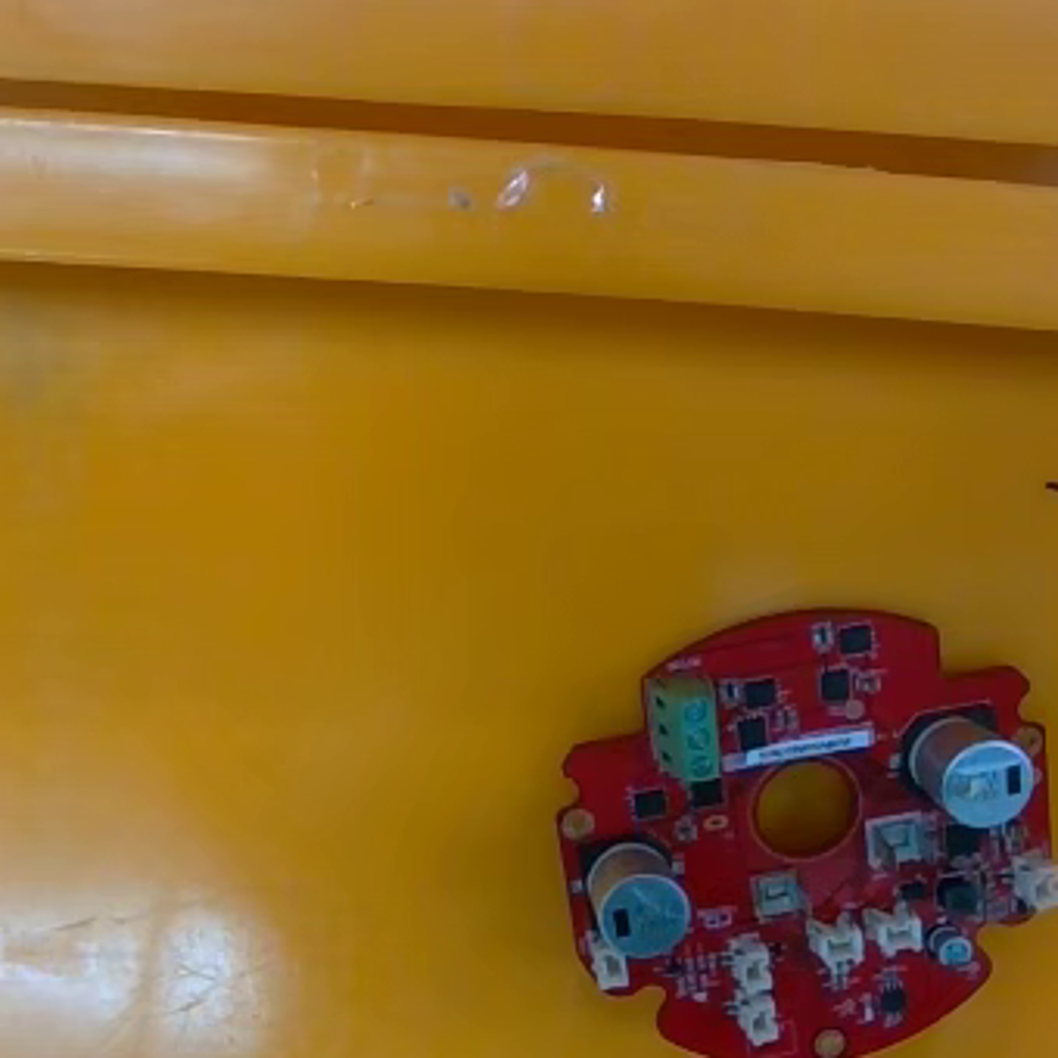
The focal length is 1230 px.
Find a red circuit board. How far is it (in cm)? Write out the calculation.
Location: (767, 695)
Endpoints: (561, 855), (1045, 822)
Size in the image = √((1045 - 561)² + (855 - 822)²) = 485 px
Real size ≈ 9.1 cm
Distance = focal length × real size / size in the image = 1230 × 9.1 / 485 = 23.1 cm
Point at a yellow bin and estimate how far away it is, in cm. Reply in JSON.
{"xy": [197, 350], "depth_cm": 19.8}
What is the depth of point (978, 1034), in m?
0.262
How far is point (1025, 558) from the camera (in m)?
0.219
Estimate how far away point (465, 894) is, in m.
0.241
